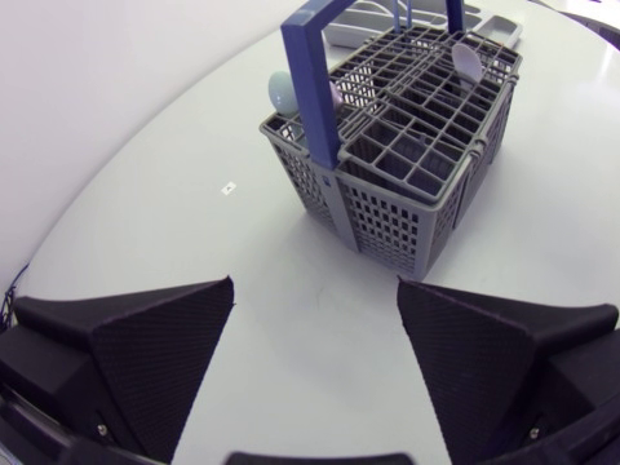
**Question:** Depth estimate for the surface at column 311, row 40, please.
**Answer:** 10.9 centimeters.

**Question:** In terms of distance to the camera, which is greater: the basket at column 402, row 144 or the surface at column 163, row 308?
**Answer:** The basket at column 402, row 144.

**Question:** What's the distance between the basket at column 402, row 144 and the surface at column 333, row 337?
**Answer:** 16.4 centimeters.

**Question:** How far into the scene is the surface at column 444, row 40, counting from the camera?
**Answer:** 21.9 centimeters.

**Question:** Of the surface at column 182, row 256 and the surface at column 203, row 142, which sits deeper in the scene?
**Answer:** The surface at column 203, row 142.

